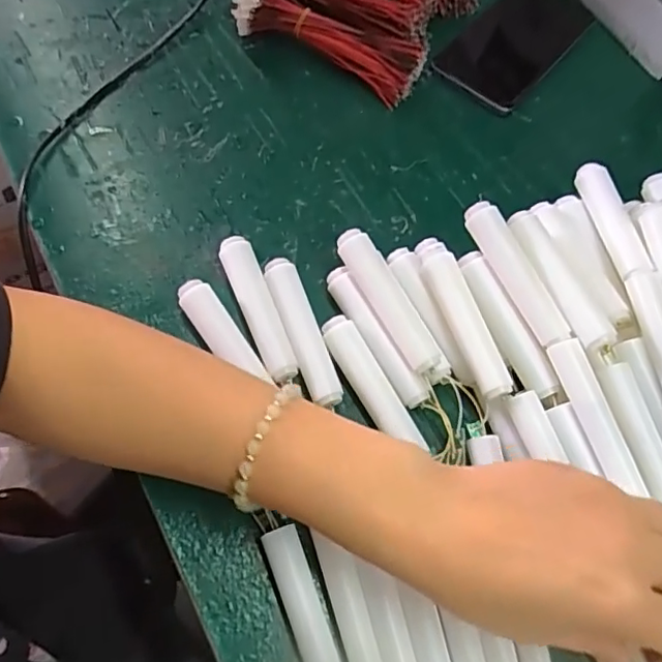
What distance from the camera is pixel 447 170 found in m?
0.417

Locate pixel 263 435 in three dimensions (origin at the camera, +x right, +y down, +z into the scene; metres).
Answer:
(-0.028, 0.042, 0.241)

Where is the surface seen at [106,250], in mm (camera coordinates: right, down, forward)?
(-136, -49, 355)

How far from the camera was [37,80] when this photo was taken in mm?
411

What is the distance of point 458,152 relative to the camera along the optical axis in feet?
1.390

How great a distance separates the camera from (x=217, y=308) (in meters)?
0.333

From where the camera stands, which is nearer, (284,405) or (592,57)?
(284,405)

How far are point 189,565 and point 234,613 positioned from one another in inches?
1.18

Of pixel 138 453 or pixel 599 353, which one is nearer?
pixel 138 453

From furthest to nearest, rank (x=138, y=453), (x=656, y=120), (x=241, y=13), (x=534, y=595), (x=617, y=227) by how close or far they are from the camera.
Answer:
(x=656, y=120) → (x=241, y=13) → (x=617, y=227) → (x=138, y=453) → (x=534, y=595)

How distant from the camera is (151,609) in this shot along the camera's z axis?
0.499 meters

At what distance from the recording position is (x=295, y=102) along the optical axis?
0.420 metres

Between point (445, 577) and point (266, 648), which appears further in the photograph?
point (266, 648)

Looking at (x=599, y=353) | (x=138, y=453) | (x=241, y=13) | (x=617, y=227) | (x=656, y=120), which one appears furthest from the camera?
(x=656, y=120)

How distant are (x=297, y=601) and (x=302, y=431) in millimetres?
90

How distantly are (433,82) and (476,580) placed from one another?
361 mm

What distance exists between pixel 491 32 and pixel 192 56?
0.337 meters

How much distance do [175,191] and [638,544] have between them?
0.310 metres

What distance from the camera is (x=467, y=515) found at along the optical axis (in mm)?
234

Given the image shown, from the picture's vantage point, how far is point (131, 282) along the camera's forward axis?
345 mm

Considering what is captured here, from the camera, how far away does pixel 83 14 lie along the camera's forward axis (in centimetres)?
43.9

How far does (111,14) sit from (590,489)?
0.449 m

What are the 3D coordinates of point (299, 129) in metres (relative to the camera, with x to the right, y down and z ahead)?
(-0.022, -0.140, 0.411)
